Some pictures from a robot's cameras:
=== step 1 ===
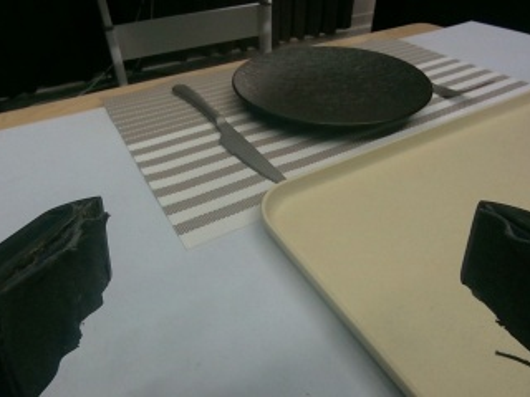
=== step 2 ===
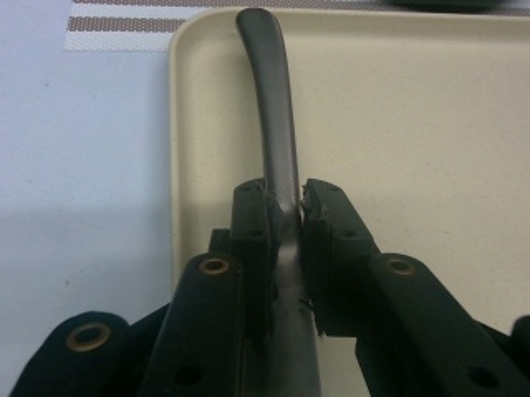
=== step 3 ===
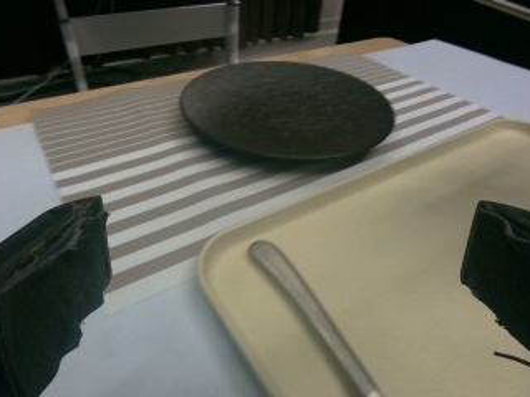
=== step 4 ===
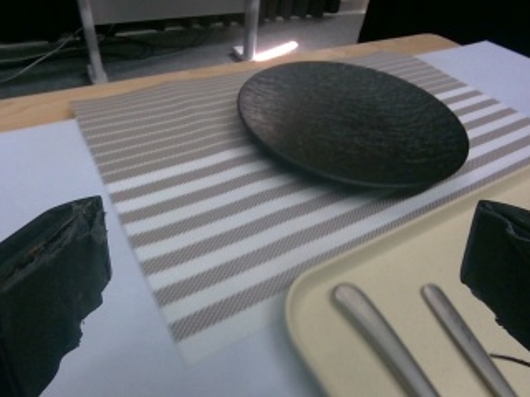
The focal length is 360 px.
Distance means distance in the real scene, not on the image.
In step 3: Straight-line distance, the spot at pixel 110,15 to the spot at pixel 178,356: 1662 millimeters.
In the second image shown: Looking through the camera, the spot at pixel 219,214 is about 128 millimeters away.
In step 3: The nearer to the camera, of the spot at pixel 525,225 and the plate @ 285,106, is the spot at pixel 525,225.
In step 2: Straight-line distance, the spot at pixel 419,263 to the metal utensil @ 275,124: 65 millimeters.
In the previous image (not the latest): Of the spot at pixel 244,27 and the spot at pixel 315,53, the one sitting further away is the spot at pixel 244,27.
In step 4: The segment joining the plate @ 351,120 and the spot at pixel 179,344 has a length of 260 millimeters.
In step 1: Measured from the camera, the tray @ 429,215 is 253 millimeters away.
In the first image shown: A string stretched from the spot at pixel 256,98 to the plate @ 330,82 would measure 106 millimeters.
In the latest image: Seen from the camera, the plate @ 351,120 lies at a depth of 351 millimeters.
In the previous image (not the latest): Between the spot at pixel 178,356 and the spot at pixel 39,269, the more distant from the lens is the spot at pixel 178,356.
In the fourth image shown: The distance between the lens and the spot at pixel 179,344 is 185 millimeters.
